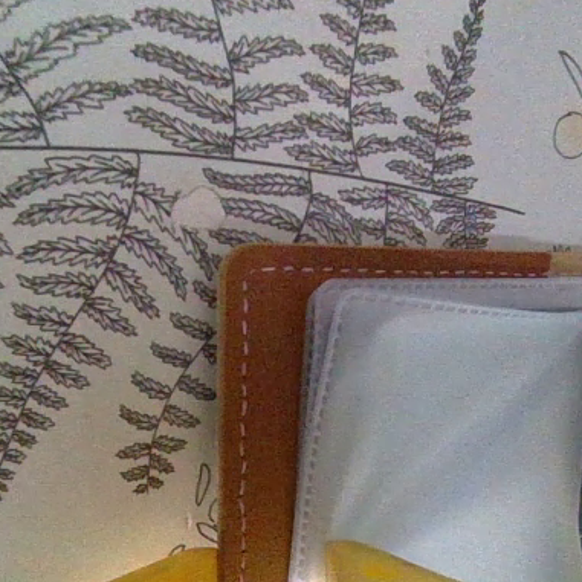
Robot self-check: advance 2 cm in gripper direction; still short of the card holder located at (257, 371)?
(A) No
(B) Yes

A

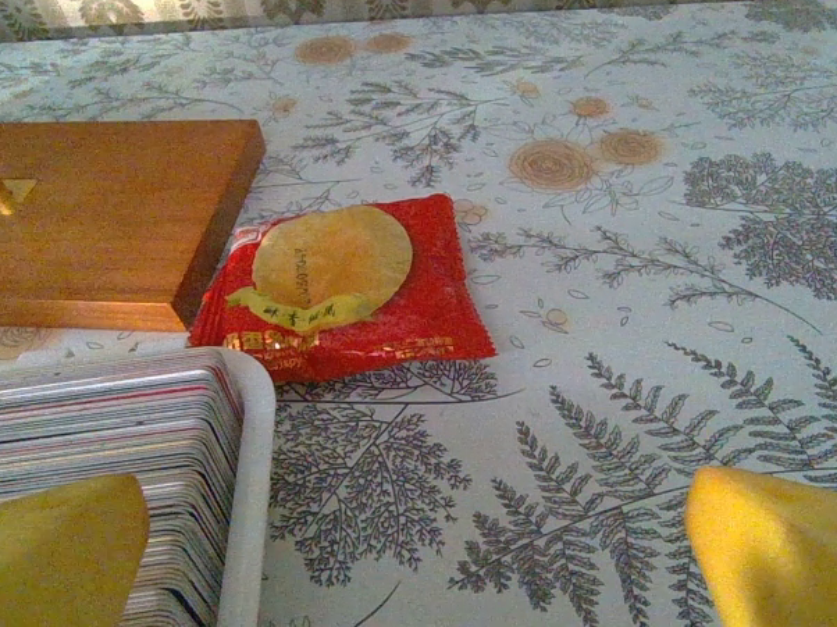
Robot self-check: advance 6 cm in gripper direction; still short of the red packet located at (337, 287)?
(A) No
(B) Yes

B

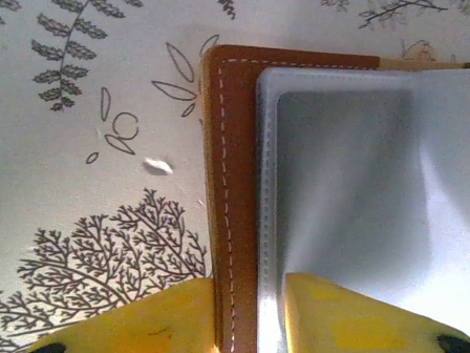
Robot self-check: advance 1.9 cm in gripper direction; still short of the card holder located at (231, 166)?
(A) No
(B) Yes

A

